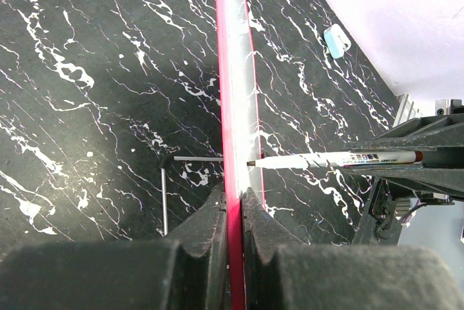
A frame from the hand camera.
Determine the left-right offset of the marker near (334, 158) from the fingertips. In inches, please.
right 2.7
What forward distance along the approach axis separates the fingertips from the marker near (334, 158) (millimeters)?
44
